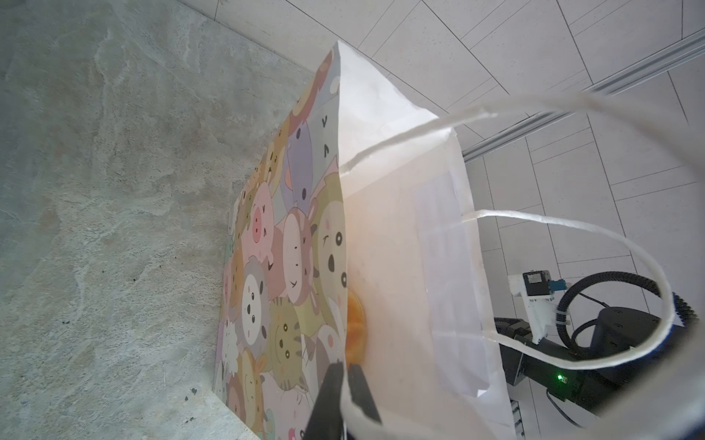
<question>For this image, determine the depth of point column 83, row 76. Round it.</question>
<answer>11 inches.</answer>
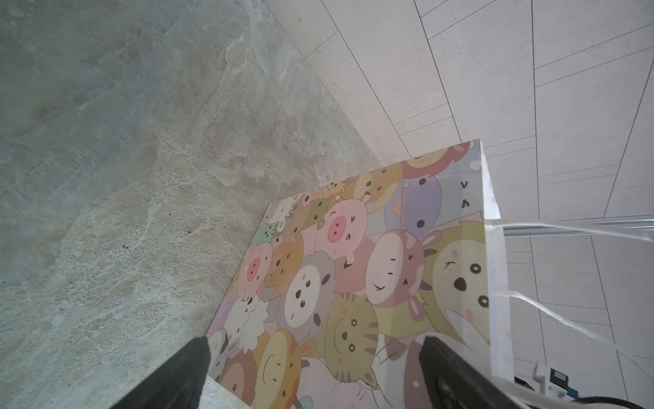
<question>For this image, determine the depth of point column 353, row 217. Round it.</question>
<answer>8 inches.</answer>
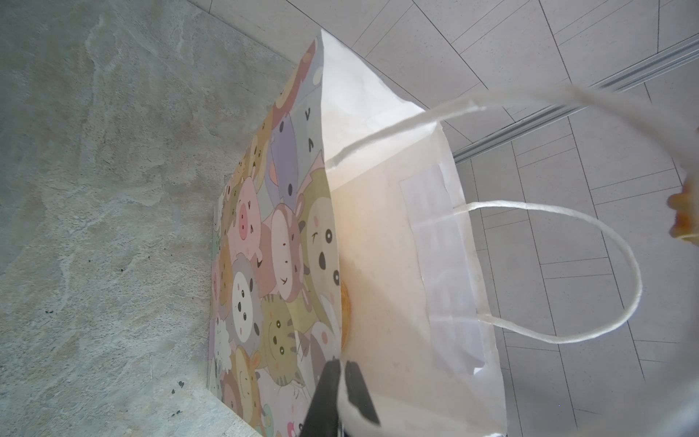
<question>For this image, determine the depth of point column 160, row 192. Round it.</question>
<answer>11 inches.</answer>
